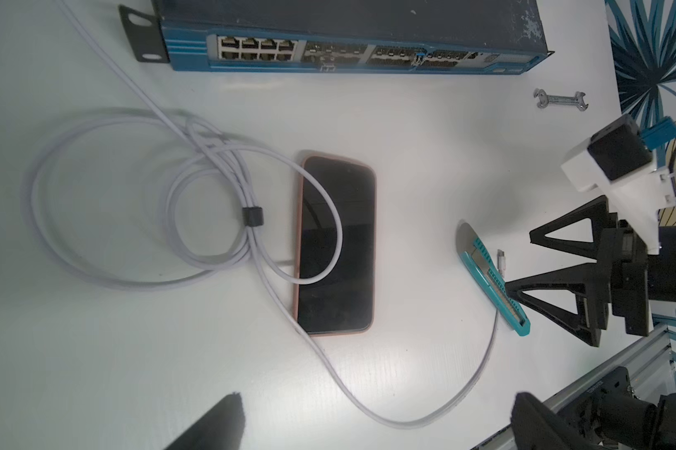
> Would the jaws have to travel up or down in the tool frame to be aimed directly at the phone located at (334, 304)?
down
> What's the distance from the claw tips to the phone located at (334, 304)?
15.5 centimeters
